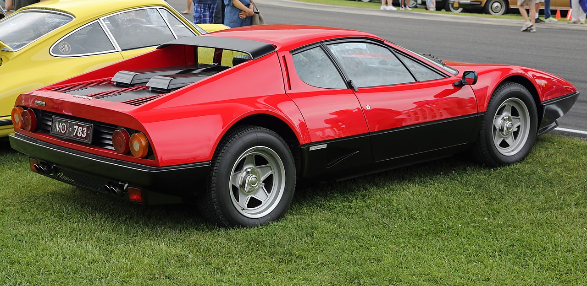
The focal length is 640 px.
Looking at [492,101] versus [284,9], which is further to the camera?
[284,9]

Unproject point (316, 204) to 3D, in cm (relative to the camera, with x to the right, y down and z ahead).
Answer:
(17, 45, 468)

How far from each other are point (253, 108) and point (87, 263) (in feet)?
4.45

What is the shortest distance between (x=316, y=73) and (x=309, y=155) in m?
0.61

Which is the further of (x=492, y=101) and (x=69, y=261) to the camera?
(x=492, y=101)

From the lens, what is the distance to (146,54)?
5.18 meters

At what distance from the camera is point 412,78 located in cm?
500

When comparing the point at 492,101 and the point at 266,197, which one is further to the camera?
the point at 492,101

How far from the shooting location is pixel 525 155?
5.62 metres

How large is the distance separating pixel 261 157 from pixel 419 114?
1.34 metres

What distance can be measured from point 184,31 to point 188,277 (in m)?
4.00

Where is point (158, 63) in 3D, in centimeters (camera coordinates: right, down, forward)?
(-110, -65, 523)

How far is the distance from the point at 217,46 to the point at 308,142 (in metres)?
1.01

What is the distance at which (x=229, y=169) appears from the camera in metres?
3.96

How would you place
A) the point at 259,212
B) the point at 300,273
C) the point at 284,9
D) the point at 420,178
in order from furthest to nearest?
the point at 284,9, the point at 420,178, the point at 259,212, the point at 300,273

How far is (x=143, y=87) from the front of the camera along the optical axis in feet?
14.6

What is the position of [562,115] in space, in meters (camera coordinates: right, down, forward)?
(2.48, -0.25, 5.95)

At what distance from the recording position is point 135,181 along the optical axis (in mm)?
3760

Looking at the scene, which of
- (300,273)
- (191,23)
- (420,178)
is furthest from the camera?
(191,23)

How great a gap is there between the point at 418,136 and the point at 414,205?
1.95 feet

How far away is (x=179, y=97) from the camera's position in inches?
153

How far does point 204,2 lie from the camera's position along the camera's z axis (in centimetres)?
1005

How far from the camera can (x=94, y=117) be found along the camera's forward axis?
395cm
